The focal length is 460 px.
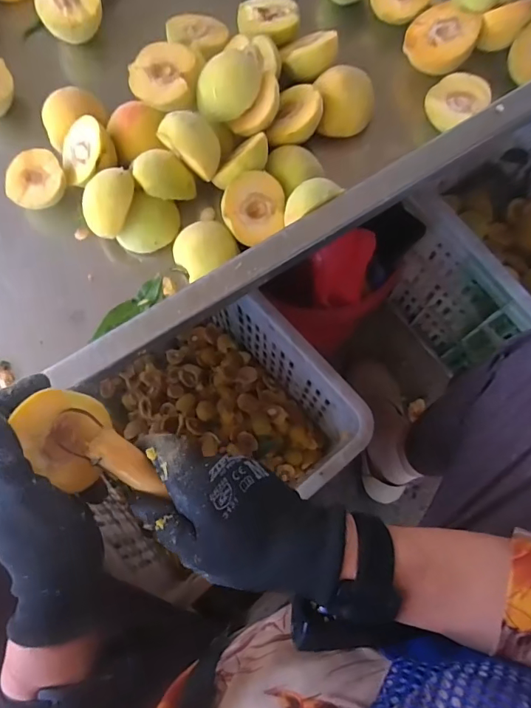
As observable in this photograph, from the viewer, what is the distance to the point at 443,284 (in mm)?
705

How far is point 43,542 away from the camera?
23.2cm

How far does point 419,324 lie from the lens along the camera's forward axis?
799 mm

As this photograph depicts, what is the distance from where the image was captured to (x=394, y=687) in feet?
0.699

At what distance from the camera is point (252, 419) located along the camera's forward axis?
0.703 m

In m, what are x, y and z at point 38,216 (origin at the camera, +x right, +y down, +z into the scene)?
(-0.218, -0.127, 0.455)

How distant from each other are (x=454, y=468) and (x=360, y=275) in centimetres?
25.0

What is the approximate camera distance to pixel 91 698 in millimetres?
245

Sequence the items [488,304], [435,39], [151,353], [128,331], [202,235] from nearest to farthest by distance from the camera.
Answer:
[128,331] < [202,235] < [435,39] < [488,304] < [151,353]

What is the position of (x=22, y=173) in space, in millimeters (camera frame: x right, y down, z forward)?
(-226, -162, 447)

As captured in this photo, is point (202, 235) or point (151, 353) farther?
point (151, 353)

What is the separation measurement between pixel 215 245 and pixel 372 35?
12.02 inches

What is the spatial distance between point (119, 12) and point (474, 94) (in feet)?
1.239

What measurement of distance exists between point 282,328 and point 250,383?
0.653ft

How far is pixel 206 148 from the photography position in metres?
0.428

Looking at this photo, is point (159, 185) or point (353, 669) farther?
point (159, 185)

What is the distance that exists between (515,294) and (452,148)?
213 millimetres

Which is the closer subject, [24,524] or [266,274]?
[24,524]

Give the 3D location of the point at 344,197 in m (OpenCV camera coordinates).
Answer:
(0.065, -0.127, 0.417)

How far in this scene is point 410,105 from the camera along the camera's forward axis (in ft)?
1.647

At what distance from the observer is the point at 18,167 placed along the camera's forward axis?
1.469ft

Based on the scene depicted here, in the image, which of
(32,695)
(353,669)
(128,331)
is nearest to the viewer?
(32,695)

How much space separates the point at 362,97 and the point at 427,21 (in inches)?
4.25
